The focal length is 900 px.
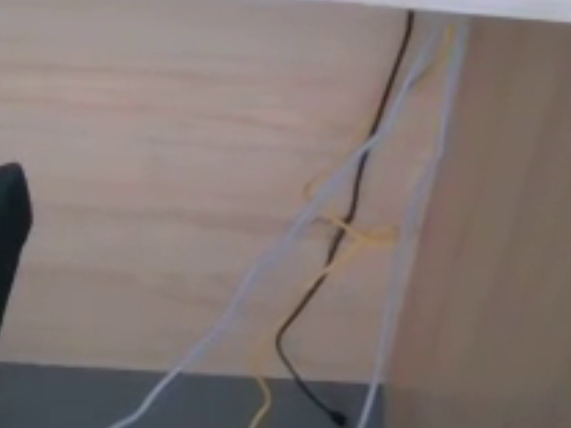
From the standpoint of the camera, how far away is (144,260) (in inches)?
44.01

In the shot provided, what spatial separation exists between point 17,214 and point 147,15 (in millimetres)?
772

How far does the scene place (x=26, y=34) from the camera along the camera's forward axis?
0.897 m

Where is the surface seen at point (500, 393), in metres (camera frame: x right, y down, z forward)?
(0.158, 0.133, 0.666)

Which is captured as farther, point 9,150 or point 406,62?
point 9,150

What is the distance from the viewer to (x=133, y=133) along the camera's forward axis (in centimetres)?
97.6

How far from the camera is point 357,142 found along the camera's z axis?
0.964m

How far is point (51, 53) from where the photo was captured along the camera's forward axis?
0.911 m

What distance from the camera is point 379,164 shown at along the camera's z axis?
0.974 m

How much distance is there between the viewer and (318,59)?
0.895m

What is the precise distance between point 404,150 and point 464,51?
0.141 metres

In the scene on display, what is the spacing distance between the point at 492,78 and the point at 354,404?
0.618 meters

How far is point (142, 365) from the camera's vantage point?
1269 millimetres

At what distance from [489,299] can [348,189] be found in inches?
12.53

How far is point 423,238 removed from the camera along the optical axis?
1.012 m

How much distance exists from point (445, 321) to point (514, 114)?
0.256 meters

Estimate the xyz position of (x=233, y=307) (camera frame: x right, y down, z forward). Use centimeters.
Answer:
(-6.7, 12.2, 116.9)

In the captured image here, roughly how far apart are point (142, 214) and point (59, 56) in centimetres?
22.2

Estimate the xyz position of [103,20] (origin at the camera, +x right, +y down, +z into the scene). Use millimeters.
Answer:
(-174, -184, 882)
